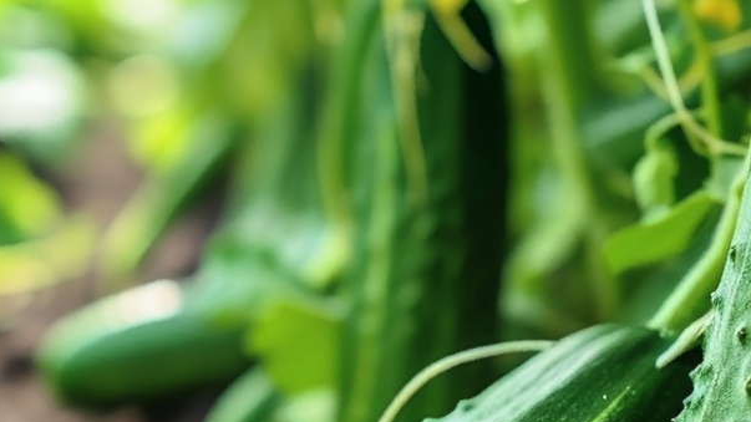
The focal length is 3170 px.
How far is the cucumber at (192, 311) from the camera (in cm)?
86.7
